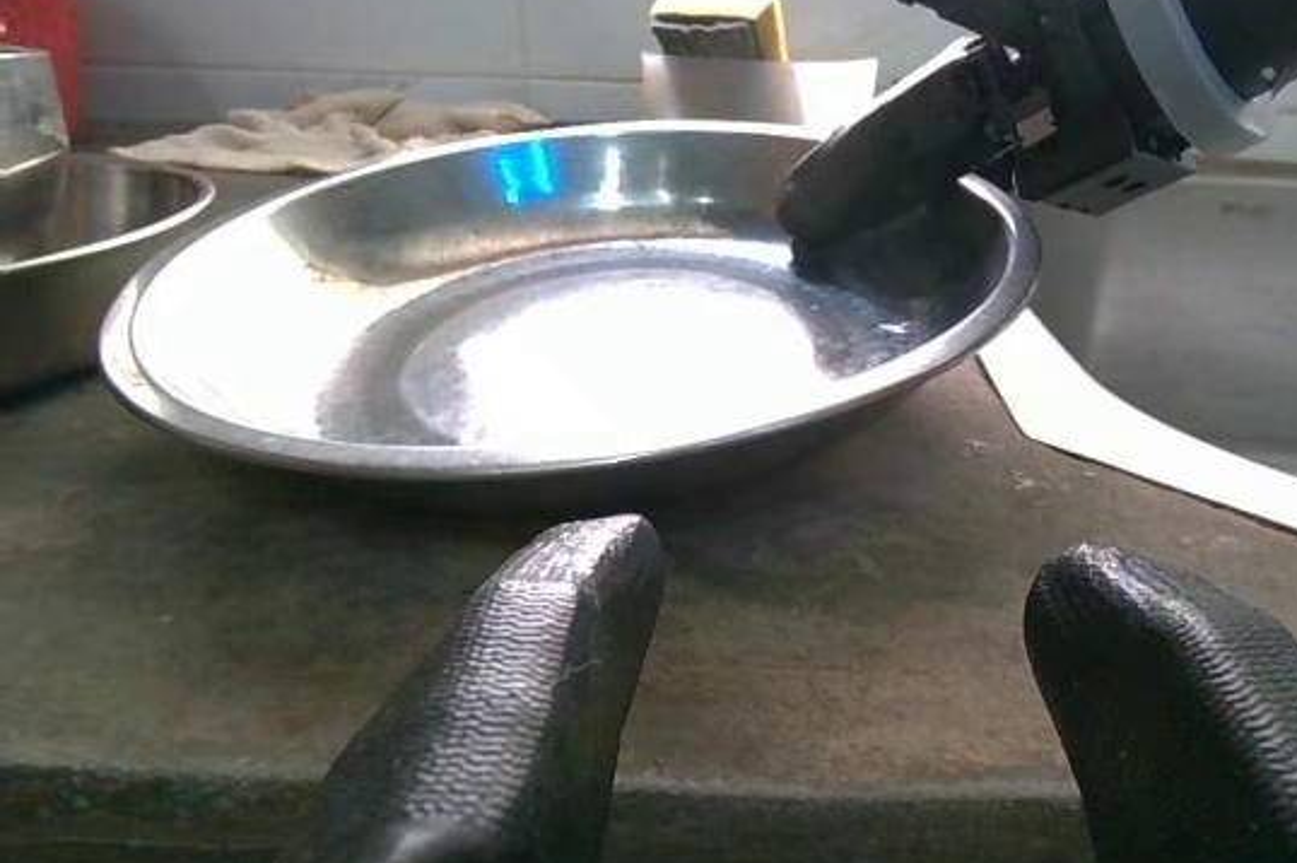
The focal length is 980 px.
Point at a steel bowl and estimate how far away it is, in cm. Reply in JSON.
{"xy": [565, 314], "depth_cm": 25.9}
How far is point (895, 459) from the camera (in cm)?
20.4
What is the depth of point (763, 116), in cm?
51.2
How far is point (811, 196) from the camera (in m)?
0.253
